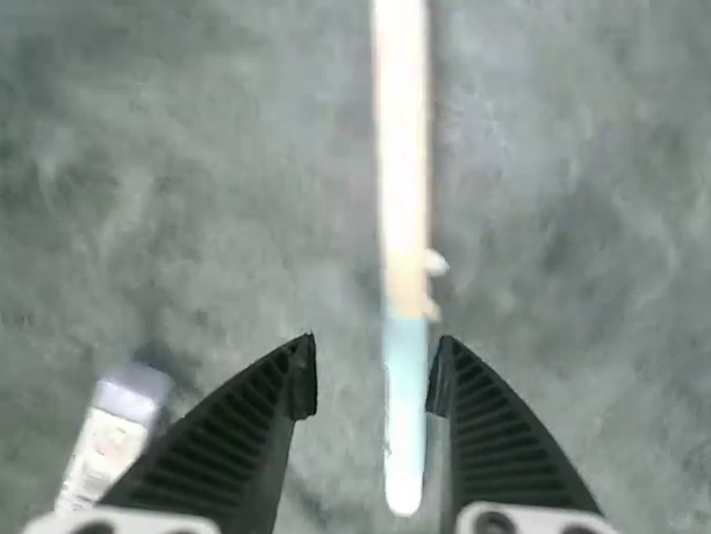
If I'm looking through this camera, how far away is point 203,15?
=> 0.135 m.
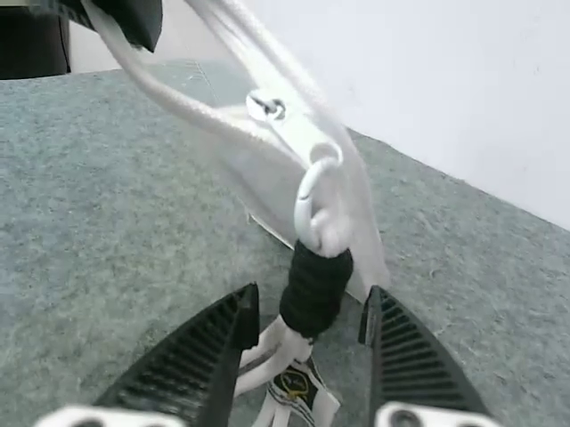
If I'm looking through this camera, how far away is point 174,326?
=> 0.226 m.
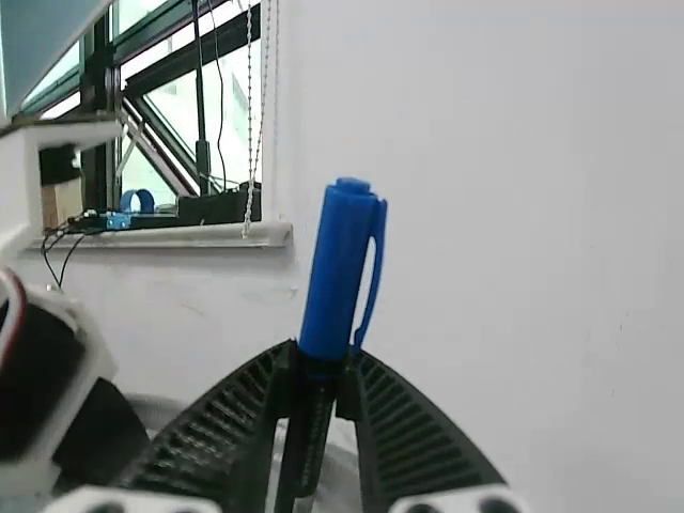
If I'm looking through this camera, how far away is point 126,292?
=> 0.969 m.
